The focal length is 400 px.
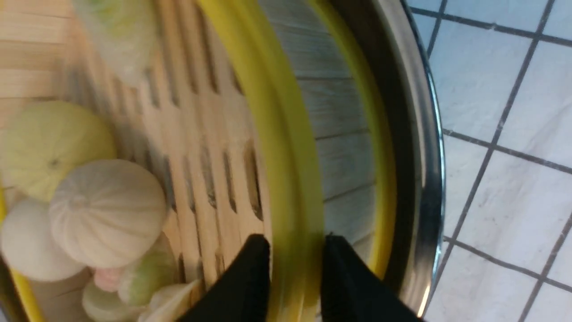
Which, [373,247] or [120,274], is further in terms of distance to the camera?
[120,274]

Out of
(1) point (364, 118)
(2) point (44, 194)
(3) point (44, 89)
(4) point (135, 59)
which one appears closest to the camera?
(1) point (364, 118)

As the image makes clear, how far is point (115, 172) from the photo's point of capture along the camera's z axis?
0.177 m

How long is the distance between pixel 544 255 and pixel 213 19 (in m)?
0.164

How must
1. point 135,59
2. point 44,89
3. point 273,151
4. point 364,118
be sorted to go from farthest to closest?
point 44,89, point 135,59, point 364,118, point 273,151

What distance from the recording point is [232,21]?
8.8 centimetres

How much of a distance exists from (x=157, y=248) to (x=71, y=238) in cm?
3.7

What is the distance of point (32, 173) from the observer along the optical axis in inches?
7.16

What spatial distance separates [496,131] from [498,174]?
1.8 cm

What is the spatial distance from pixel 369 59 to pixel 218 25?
0.189 ft

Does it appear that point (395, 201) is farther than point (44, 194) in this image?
No

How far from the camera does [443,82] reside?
177mm

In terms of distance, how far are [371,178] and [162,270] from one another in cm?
11.4

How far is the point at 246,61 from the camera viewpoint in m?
0.087

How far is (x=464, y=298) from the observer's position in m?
0.186

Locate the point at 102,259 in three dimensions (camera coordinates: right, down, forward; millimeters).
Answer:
(-77, 39, 170)

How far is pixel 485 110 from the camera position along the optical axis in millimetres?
172

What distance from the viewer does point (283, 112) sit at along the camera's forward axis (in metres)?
0.088

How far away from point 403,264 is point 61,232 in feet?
0.441

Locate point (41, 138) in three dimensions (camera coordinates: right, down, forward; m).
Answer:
(-0.111, -0.012, 0.184)

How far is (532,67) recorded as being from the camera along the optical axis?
0.163 metres

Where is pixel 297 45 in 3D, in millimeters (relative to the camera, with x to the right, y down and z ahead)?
(3, -32, 107)

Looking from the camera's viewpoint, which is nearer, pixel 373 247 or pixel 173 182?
pixel 373 247
